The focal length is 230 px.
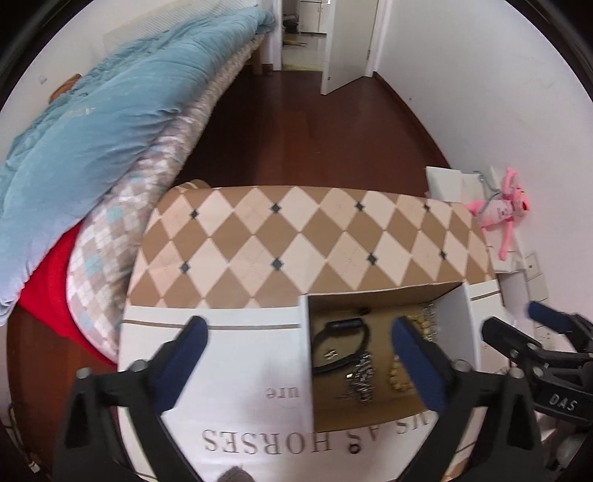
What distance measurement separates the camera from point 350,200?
32.4 centimetres

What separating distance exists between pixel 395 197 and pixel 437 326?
205mm

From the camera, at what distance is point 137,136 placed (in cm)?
29.3

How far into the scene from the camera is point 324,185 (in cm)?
93.6

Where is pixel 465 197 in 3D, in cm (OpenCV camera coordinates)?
(63.9, -21.1, 68.0)

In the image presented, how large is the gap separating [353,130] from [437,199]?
2.309 ft

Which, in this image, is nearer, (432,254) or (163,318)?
(163,318)

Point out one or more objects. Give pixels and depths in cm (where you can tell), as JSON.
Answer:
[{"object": "blue duvet", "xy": [93, 122]}, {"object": "small ring", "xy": [354, 451]}, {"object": "open cardboard box", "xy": [306, 356], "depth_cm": 16.4}, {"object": "silver chain", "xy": [360, 382]}, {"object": "white printed cloth", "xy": [237, 371], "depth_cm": 21.8}, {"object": "beaded bracelet", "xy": [398, 378]}]

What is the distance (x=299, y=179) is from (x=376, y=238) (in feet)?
2.35

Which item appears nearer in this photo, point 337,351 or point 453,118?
point 337,351

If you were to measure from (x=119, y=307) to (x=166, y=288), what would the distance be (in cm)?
10.6

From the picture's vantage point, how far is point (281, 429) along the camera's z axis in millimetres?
189

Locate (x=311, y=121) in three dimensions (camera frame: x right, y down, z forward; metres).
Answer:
(0.077, -0.755, 1.160)

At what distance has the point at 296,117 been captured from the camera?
1.18 m

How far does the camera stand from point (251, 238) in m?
0.29

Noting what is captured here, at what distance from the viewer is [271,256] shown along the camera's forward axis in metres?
0.28

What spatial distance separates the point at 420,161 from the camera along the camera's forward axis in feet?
3.51

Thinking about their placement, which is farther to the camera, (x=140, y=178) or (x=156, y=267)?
(x=140, y=178)
